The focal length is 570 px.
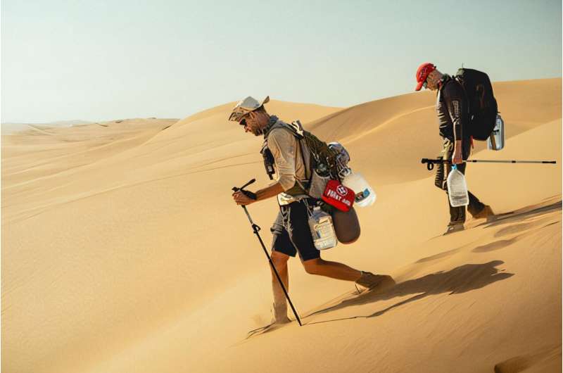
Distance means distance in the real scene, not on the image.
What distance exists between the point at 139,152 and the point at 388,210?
16505 millimetres

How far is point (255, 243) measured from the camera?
8.27m

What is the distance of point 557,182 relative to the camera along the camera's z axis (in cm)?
679

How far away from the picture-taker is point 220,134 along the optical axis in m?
24.2

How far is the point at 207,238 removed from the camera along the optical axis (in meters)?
8.65

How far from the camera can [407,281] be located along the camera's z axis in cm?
442

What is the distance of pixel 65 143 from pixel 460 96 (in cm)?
4407

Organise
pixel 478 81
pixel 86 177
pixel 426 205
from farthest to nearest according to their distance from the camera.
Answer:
pixel 86 177, pixel 426 205, pixel 478 81

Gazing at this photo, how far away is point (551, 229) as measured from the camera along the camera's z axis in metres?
4.27

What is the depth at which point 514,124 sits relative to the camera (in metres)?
16.5

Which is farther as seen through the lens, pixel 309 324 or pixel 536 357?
pixel 309 324

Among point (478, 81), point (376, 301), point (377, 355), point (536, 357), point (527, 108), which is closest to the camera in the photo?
point (536, 357)

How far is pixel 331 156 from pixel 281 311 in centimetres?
134

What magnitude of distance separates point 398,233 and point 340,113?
14.0 meters

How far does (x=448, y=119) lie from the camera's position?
5.70m

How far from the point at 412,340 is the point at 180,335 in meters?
2.80

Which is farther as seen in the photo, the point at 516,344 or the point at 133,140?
the point at 133,140

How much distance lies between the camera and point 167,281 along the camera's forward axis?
24.4 feet

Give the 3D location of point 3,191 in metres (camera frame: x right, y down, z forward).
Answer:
(-9.74, 0.18, 20.03)

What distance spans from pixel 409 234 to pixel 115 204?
6095 mm

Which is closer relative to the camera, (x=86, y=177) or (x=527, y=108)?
(x=86, y=177)

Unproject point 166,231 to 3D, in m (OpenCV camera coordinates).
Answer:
(-1.84, 0.71, 9.14)

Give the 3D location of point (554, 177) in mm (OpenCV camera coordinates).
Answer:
(3407, -110, 7129)
